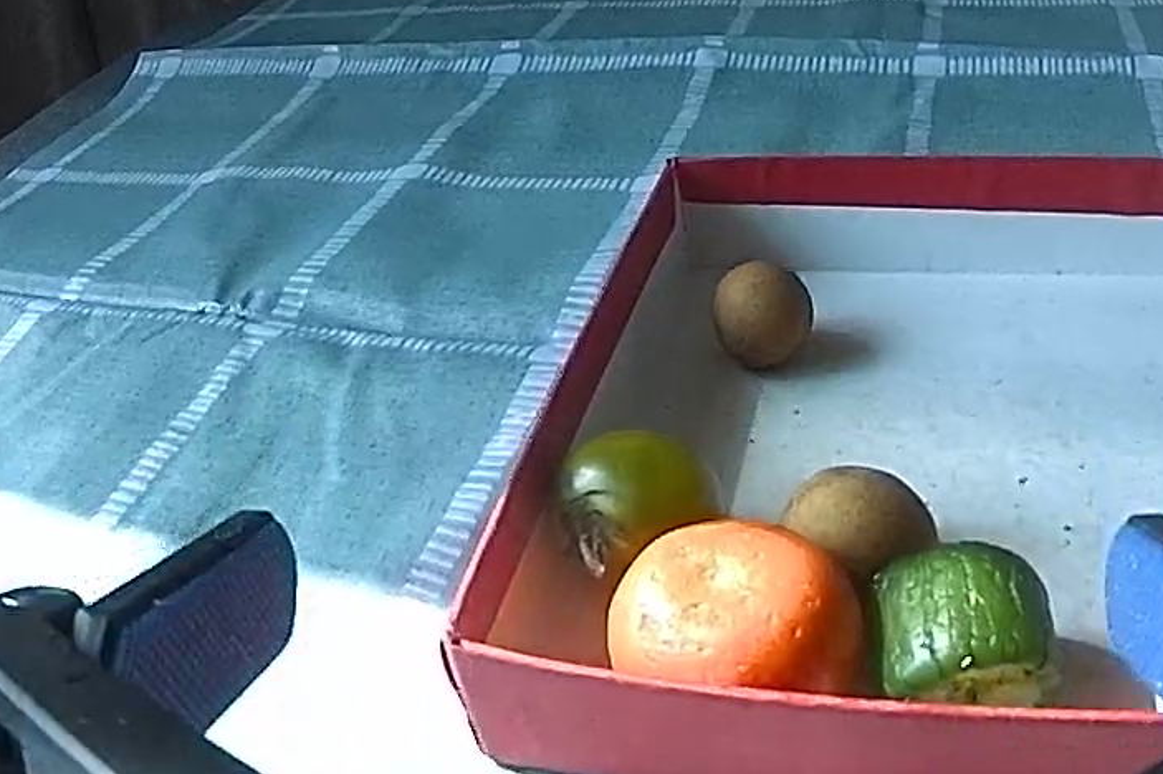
Suppose the arm on whichever side of the frame is closer handles the small round brown fruit at (766, 311). Is that the left-side arm? No
If the green fruit at (960, 617) and the small round brown fruit at (766, 311) were packed into a tray keeping their left-to-right order from the photo, which end would the green fruit at (960, 617) go in, right or left? Right
If the green fruit at (960, 617) is ranked as less distant from the camera than the small round brown fruit at (766, 311), is that ranking correct or wrong? Correct
To avoid crossing, the arm entering from the image's right edge should take which object, the green tomato at (629, 483) or the green fruit at (960, 617)? The green fruit
Were the photo printed and hung upside down on a wall, which of the small round brown fruit at (766, 311) or the green fruit at (960, 617) would be seen nearer the floor? The small round brown fruit
